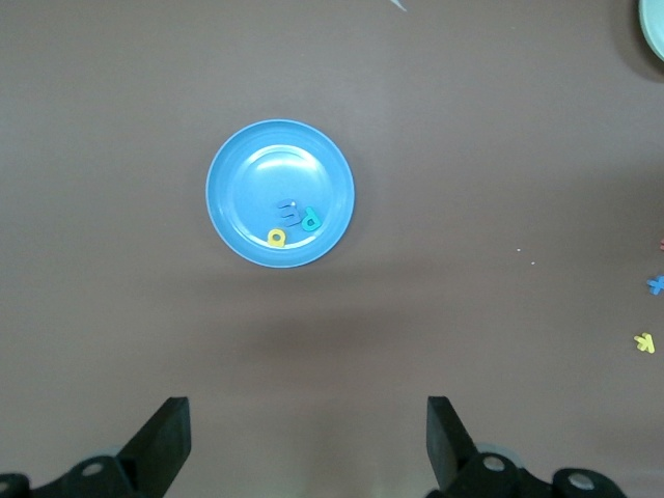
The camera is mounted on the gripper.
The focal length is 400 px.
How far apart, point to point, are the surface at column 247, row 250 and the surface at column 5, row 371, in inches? Approximately 16.1 inches.
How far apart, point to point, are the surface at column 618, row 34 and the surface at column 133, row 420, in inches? Approximately 35.1 inches.
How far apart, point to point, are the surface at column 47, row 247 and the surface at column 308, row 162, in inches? Approximately 15.2 inches.
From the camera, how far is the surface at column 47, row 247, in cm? Approximately 56.0 centimetres.
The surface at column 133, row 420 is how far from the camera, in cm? Approximately 61.3 centimetres.
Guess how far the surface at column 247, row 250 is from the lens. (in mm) Approximately 557 millimetres.
